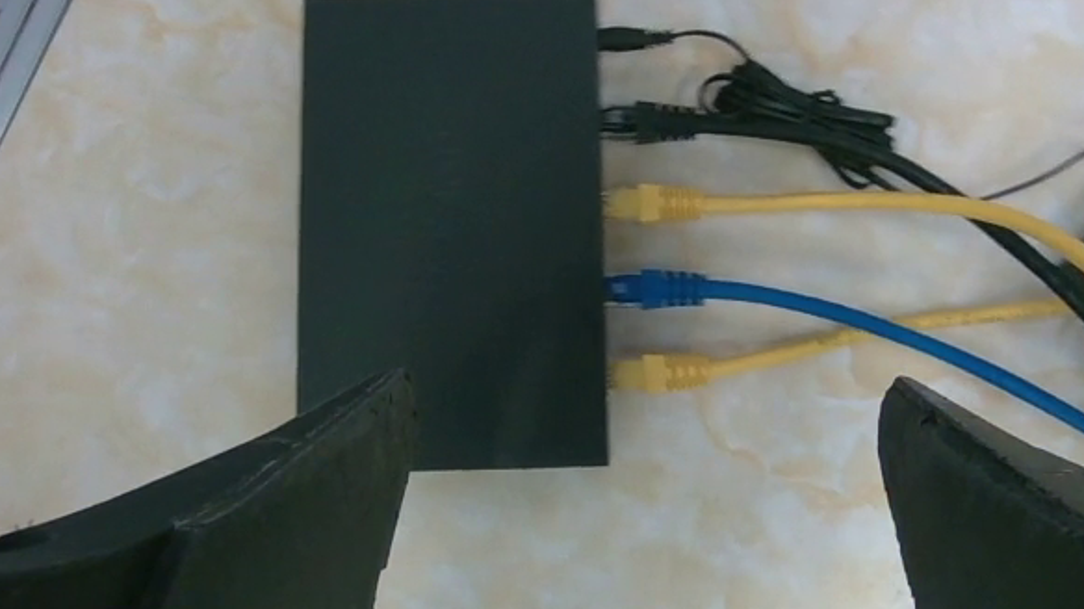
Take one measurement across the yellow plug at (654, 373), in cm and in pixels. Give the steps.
True size ≈ 3.4 cm
Opposite edges: (609, 373), (711, 373)
Size in pixels = 711 - 609 = 102 px
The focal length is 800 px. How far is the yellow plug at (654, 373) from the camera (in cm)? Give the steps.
Distance = focal length * true size / size in pixels = 800 * 3.4 / 102 = 26.7 cm
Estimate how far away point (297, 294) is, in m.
0.26
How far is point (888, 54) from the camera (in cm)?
29.3
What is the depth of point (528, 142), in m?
0.26
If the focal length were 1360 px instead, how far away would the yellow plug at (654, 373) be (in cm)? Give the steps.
Distance = focal length * true size / size in pixels = 1360 * 3.4 / 102 = 45.3 cm
